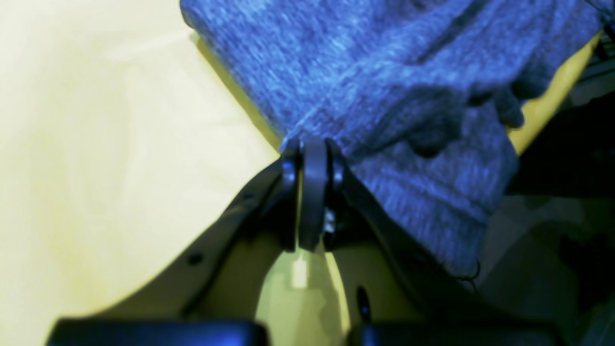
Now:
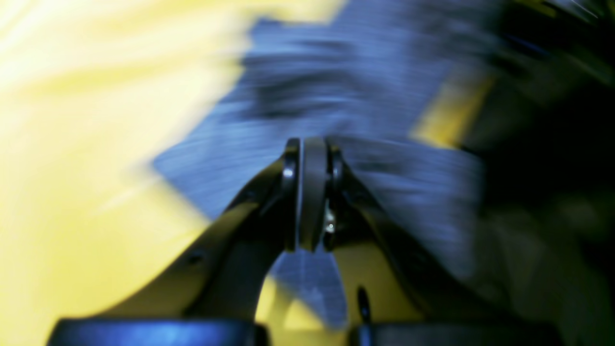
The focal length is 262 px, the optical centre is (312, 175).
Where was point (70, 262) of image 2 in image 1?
[67, 124]
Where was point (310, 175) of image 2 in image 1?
moved
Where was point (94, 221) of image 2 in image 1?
[106, 75]
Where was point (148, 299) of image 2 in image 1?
on the gripper
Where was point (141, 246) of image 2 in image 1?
[171, 127]
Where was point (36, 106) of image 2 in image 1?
out of view
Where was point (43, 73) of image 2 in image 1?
out of view
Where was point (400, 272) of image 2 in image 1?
on the gripper
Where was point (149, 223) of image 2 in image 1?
[185, 98]
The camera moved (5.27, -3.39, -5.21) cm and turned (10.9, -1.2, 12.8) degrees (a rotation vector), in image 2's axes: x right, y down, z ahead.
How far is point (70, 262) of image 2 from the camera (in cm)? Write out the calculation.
In image 1: (67, 124)
Lens distortion: small
Without the rotation = (67, 124) rotated by (-10.9, 1.2, -12.8) degrees = (77, 228)
Parallax in y = 228 - 262 = -34 px
Pixels from centre = 228 - 175 = 53 px
Depth = (focal length * move down - pixels from centre * move ahead) / parallax = (262 * (-3.39) - 53 * (-5.21)) / (-34) = (-888.18 - (-276.13)) / (-34) = -612.05 / (-34) = 18.0 cm
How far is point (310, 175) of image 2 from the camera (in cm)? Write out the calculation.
In image 1: it moved, so can't triangulate
Depth by eye ≈ 9.7 cm
